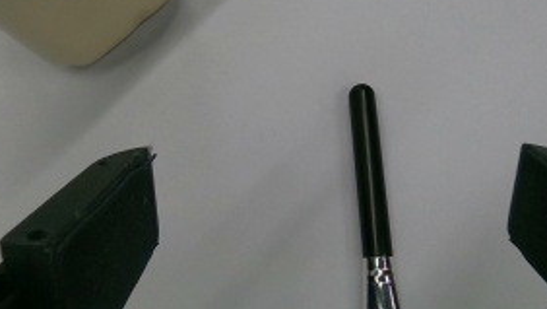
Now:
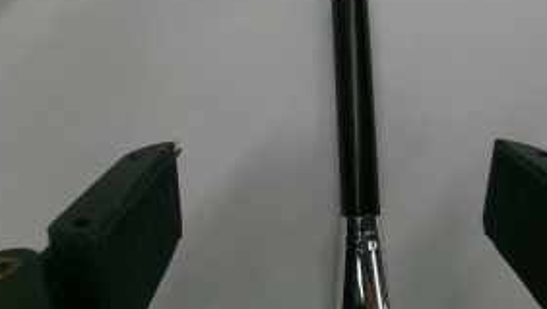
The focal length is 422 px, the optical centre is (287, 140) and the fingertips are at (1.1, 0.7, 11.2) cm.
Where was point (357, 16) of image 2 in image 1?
[368, 106]
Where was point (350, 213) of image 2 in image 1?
[369, 254]
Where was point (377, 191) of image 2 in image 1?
[390, 236]
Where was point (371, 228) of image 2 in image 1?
[386, 266]
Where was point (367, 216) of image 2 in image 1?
[383, 257]
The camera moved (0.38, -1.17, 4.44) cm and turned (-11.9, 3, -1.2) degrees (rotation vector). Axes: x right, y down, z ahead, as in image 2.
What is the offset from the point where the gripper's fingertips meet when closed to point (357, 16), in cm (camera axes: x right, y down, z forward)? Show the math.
In image 1: (368, 106)
Lens distortion: small
With the camera's turn undone = (368, 106) rotated by (11.9, -3, 1.2) degrees = (350, 17)
Disparity in x = 350 − 357 = -7 px, too small to triangulate
Depth by eye ≈ 13.2 cm
Right of the camera = (x − centre x) × depth / focal length = (357 − 287) × 13.2 / 422 = 2.2 cm
Down from the camera = (y − centre y) × depth / focal length = (16 − 140) × 13.2 / 422 = -3.9 cm
Offset = (right, down, depth) − fingertips = (2.2, -3.9, 13.2) − (1.1, 0.7, 11.2) = (1.1, -4.6, 2.0) cm
Between the fingers? no
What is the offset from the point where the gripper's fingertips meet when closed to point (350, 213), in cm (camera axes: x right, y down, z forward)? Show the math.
In image 1: (369, 254)
Lens distortion: small
With the camera's turn undone = (369, 254) rotated by (11.9, -3, 1.2) degrees = (342, 165)
Disparity in y = 165 − 213 = -48 px
Pixels from centre = 165 − 140 = 25 px
Depth = (focal length × move down − pixels from centre × move ahead) / disparity = (422 × (-1.17) − 25 × 4.44) / (-48) = (-493.74 − 111) / (-48) = -604.74 / (-48) = 12.6 cm
Right of the camera = (x − centre x) × depth / focal length = (350 − 287) × 12.6 / 422 = 1.9 cm
Down from the camera = (y − centre y) × depth / focal length = (213 − 140) × 12.6 / 422 = 2.2 cm
Offset = (right, down, depth) − fingertips = (1.9, 2.2, 12.6) − (1.1, 0.7, 11.2) = (0.8, 1.5, 1.4) cm
Between the fingers? no
